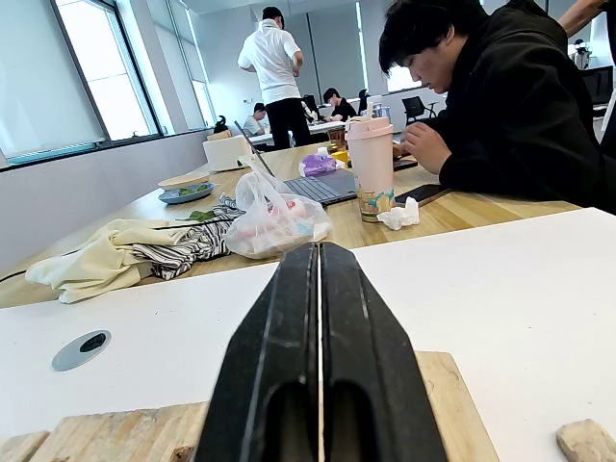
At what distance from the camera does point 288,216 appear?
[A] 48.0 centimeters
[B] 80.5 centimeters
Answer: A
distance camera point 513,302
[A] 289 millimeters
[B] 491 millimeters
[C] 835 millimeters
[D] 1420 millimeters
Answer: A
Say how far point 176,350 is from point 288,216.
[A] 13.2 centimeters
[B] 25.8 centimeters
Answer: B
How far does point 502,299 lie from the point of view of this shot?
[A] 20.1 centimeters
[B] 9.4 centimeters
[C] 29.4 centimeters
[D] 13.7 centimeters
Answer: C
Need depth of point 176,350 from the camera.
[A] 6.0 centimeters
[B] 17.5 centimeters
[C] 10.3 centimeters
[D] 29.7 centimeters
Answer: D
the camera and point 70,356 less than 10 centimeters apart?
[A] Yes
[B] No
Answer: B
